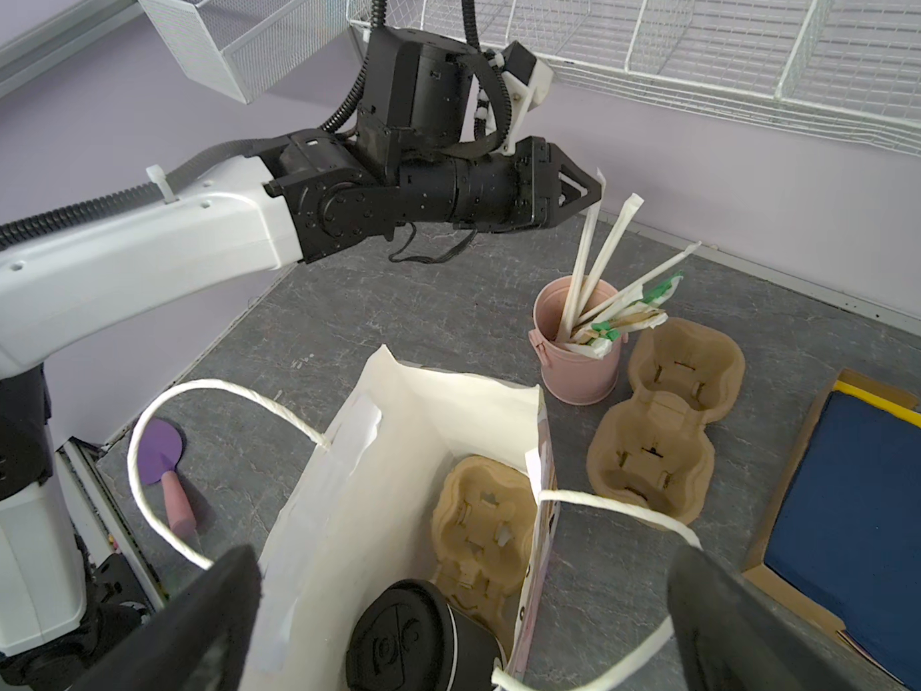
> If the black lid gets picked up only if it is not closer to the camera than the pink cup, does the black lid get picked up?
no
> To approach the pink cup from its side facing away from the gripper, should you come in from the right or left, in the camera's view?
right
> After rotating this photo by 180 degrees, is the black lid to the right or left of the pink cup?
right
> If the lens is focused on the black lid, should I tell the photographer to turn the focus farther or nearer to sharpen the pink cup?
farther
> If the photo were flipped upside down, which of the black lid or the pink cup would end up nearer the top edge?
the black lid
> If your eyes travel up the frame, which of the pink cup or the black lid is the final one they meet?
the pink cup
